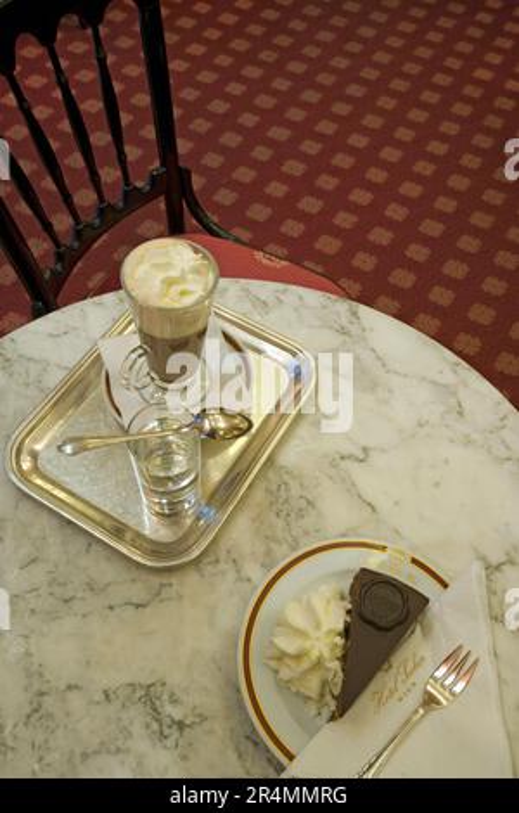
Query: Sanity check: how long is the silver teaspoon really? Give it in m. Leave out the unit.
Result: 0.148
